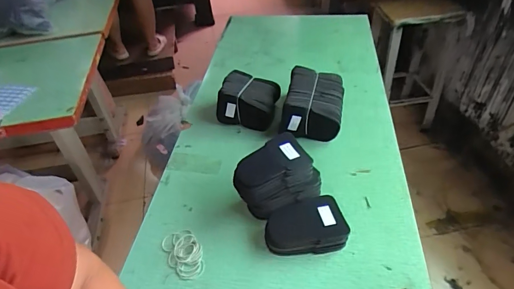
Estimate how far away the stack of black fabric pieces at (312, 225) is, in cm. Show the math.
Edge pixels: (264, 229), (350, 229)
Real size ≈ 15.8 cm
Size in pixels = 350 − 264 = 86 px
Focal length ≈ 350 px
Distance = focal length × real size / size in pixels = 350 × 15.8 / 86 = 64.3 cm
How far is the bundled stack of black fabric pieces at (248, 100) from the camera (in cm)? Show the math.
Edge pixels: (217, 93), (275, 110)
Real size ≈ 15.3 cm
Size in pixels = √((275 − 217)² + (110 − 93)²) = 60 px
Distance = focal length × real size / size in pixels = 350 × 15.3 / 60 = 89.2 cm
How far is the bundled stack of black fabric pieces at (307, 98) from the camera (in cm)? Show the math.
Edge pixels: (321, 72), (306, 138)
Real size ≈ 16.8 cm
Size in pixels = √((321 − 306)² + (138 − 72)²) = 68 px
Distance = focal length × real size / size in pixels = 350 × 16.8 / 68 = 86.5 cm
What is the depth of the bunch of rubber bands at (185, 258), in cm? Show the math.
Edge pixels: (175, 232), (193, 279)
Real size ≈ 9.2 cm
Size in pixels = √((193 − 175)² + (279 − 232)²) = 50 px
Distance = focal length × real size / size in pixels = 350 × 9.2 / 50 = 64.4 cm
